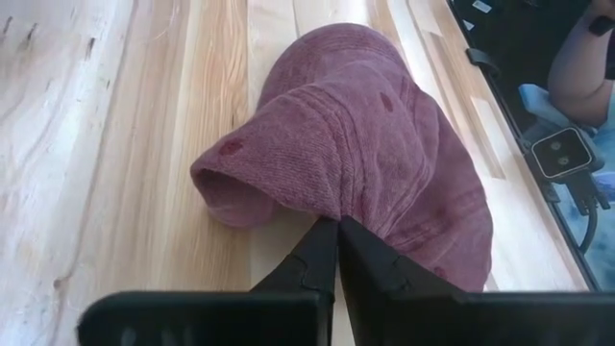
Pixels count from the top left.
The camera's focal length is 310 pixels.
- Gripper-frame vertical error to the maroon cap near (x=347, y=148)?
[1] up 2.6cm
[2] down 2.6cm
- 1
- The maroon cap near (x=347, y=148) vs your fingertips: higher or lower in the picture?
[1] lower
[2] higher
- 2
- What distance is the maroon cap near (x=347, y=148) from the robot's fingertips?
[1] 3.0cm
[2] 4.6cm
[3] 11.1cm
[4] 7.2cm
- 1
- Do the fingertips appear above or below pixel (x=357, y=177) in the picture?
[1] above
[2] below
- 2
